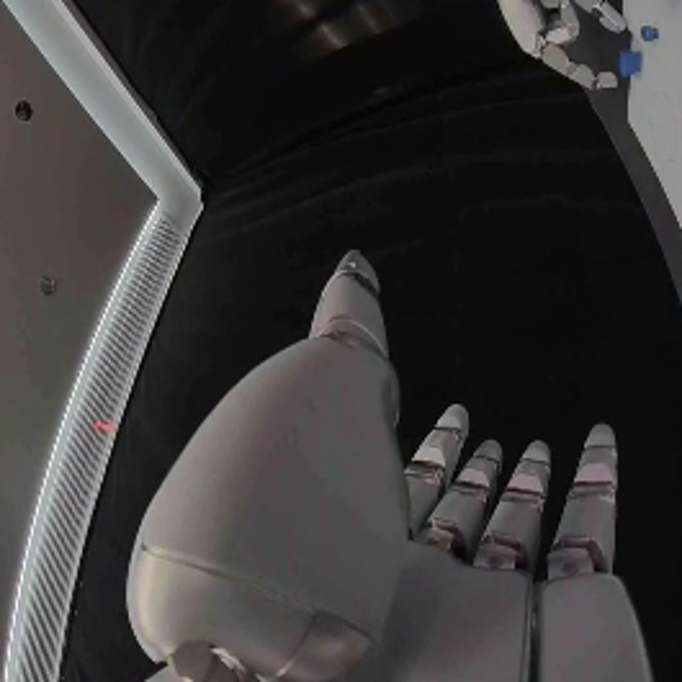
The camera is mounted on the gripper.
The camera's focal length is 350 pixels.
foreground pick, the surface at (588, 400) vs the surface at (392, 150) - The surface at (588, 400)
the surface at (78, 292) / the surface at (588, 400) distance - 155.1 centimetres
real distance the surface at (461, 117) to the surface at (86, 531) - 171.6 centimetres
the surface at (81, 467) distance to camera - 102.4 centimetres
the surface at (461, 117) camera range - 98.4 centimetres
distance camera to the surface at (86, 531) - 98.2 centimetres
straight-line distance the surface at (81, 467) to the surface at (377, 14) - 164.7 centimetres
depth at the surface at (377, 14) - 98.1 centimetres
